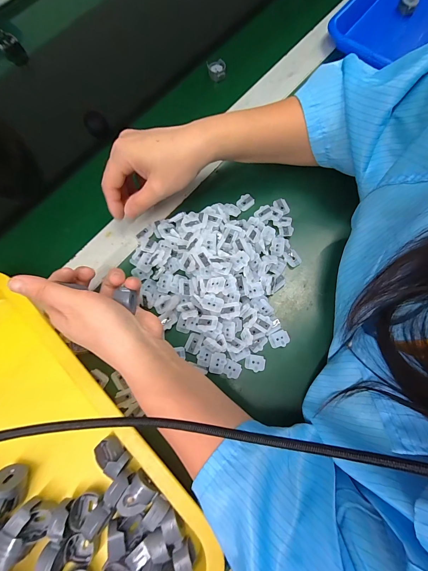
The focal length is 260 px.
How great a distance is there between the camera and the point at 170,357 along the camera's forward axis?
0.751 ft

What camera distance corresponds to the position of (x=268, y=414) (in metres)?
0.265

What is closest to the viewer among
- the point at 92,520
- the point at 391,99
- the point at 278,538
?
the point at 278,538

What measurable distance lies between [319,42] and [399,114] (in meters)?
0.260

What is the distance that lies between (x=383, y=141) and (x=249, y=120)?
135 mm

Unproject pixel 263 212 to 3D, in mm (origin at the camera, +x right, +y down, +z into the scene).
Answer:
(64, -87, 311)

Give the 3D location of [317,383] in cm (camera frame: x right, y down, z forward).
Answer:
(10.0, 9.4, 23.2)

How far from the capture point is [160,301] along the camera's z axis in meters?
0.296

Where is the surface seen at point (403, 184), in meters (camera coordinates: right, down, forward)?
(0.157, -0.082, 0.196)

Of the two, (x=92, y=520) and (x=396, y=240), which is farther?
(x=92, y=520)

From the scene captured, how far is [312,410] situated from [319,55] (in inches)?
19.09

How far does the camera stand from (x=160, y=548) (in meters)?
0.223

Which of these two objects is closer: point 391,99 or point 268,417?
point 391,99

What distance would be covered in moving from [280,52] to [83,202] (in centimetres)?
46.3

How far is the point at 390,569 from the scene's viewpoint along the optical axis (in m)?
0.127

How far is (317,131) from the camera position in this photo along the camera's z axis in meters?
0.256

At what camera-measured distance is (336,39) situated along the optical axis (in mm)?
358

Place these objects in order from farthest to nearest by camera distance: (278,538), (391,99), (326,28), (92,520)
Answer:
(326,28) → (92,520) → (391,99) → (278,538)

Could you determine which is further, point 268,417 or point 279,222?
point 279,222

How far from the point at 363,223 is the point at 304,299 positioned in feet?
0.345

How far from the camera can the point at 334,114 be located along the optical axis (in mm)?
244

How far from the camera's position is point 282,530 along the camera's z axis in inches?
6.90

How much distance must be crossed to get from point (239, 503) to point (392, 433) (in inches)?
4.55
